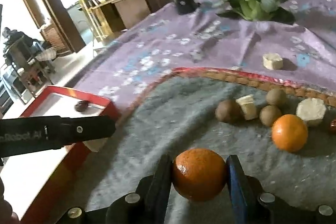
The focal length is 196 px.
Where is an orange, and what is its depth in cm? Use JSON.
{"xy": [199, 174], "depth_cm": 10.5}
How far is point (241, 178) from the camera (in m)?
0.092
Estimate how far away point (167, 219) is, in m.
0.148
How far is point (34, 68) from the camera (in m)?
2.183
